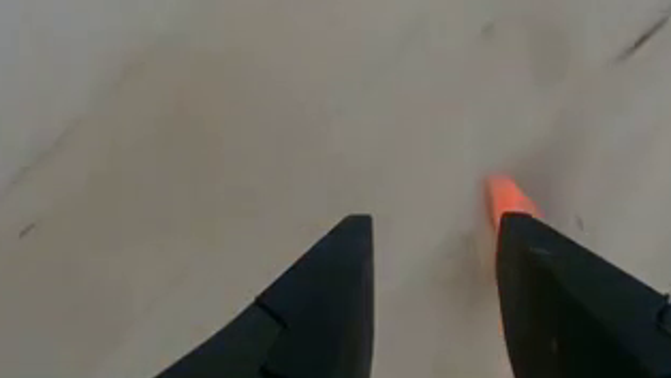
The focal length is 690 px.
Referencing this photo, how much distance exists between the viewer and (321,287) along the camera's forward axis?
3.09 inches

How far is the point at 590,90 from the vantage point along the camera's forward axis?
0.206m

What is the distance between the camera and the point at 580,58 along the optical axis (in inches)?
8.00

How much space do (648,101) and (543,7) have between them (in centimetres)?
4.7

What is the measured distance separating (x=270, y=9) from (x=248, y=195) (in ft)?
0.164

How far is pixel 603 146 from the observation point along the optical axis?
0.687 ft

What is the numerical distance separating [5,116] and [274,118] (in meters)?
0.066

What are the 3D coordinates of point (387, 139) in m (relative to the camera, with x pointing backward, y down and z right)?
(-0.194, -0.014, 0.015)

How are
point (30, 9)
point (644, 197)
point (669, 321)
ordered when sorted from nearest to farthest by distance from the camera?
point (669, 321), point (30, 9), point (644, 197)

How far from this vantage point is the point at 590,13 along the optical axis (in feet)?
0.663

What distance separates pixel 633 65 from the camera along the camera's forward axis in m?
0.208

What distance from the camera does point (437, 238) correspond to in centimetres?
20.2

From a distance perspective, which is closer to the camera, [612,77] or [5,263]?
[5,263]

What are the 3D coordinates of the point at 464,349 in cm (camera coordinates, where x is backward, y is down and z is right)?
(-20.9, 4.7, 3.9)

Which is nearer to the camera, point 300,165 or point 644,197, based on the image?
point 300,165

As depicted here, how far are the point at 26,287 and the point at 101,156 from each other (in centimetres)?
3.7

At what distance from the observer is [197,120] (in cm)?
18.2

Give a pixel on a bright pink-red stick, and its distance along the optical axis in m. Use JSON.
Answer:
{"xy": [505, 193], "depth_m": 0.204}
